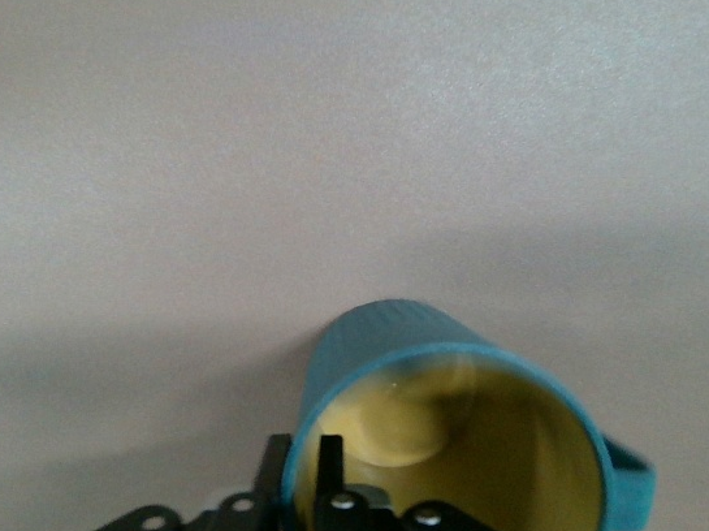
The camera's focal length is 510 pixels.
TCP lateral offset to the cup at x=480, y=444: Right 6.5 cm.
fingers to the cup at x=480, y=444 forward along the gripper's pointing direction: 2.8 cm.
